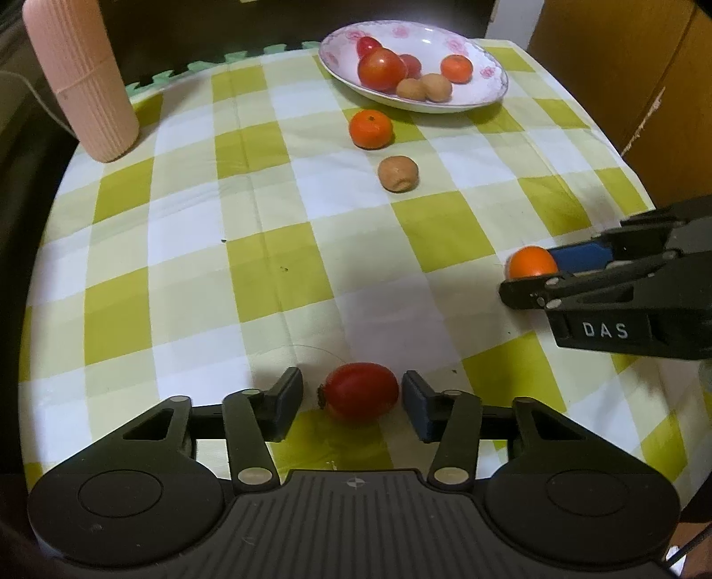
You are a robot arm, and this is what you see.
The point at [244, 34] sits 280 mm from the camera.
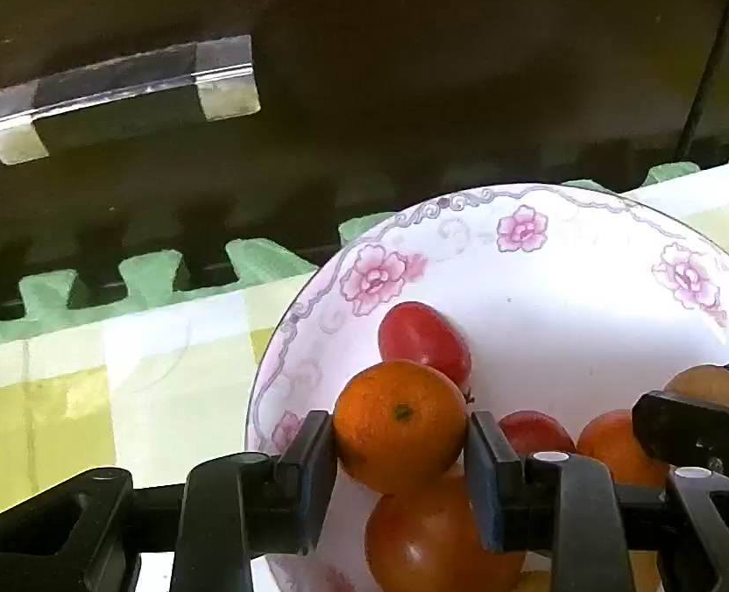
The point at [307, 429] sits 140 mm from the camera.
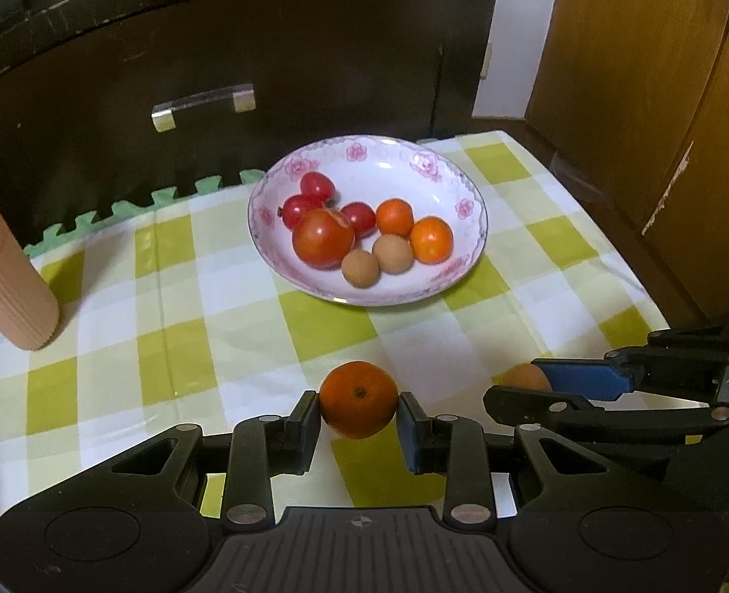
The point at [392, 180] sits 337 mm from the camera.
